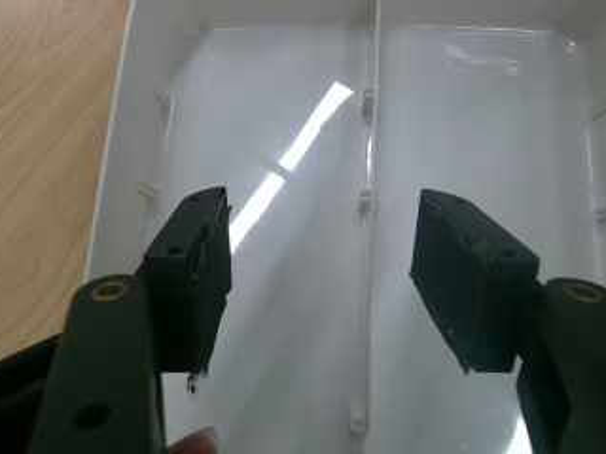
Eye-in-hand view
distance from camera to the divided tray at pixel (108, 171)? No need to be exact.
Answer: 13 centimeters.
Next, the distance between the divided tray at pixel (108, 171) and the spot at (392, 422). No need to be exact.
Answer: 12 centimeters.
For the spot at (591, 354) and the spot at (392, 422), whose distance to the camera is larger?
Answer: The spot at (392, 422).
